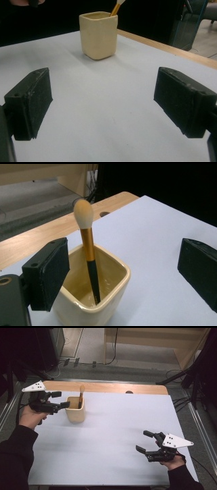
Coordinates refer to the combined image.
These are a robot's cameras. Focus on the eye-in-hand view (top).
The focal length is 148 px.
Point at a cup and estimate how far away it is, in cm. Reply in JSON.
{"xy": [99, 33], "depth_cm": 36.3}
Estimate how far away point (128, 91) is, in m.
0.297
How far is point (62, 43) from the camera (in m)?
0.538
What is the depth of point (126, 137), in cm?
21.1
